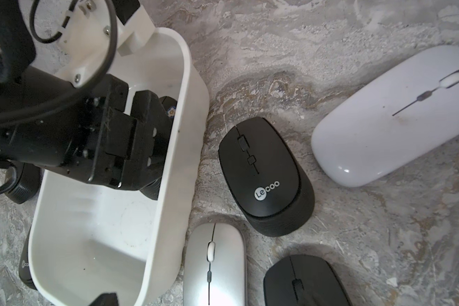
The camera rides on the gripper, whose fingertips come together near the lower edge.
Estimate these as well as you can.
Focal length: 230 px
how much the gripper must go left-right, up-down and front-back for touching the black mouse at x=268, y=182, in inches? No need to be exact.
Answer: Move 2 inches right, 0 inches up and 4 inches forward.
